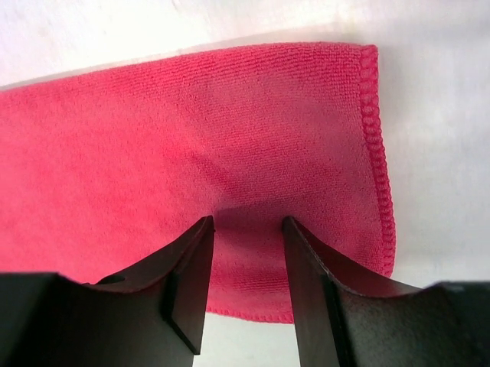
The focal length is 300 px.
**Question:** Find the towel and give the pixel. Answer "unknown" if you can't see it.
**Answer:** (191, 129)

